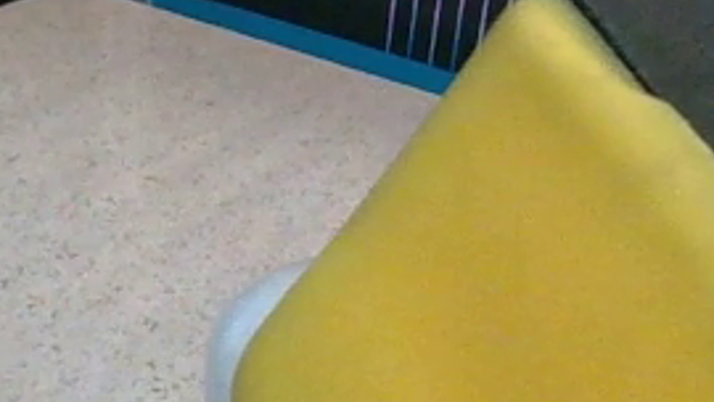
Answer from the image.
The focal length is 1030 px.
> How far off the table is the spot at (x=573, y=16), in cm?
Measured up from the table, the spot at (x=573, y=16) is at 27.3 centimeters.
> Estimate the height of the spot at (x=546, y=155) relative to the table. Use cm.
Relative to the table, the height of the spot at (x=546, y=155) is 26.6 centimeters.
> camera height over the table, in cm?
The lens's height over the table is 29.7 centimeters.
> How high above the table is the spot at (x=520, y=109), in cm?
The spot at (x=520, y=109) is 26.8 centimeters above the table.
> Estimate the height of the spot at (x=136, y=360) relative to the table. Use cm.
The spot at (x=136, y=360) is 0.0 centimeters above the table.
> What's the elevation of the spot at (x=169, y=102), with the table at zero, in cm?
Measured up from the table, the spot at (x=169, y=102) is at 0.0 centimeters.
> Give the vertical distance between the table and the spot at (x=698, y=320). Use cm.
The spot at (x=698, y=320) is 26.2 centimeters above the table.
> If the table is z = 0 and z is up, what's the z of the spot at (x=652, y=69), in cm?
Measured up from the table, the spot at (x=652, y=69) is at 27.2 centimeters.
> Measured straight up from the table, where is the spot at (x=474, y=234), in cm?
Relative to the table, the height of the spot at (x=474, y=234) is 26.0 centimeters.
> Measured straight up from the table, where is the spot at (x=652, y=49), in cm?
Measured up from the table, the spot at (x=652, y=49) is at 27.3 centimeters.
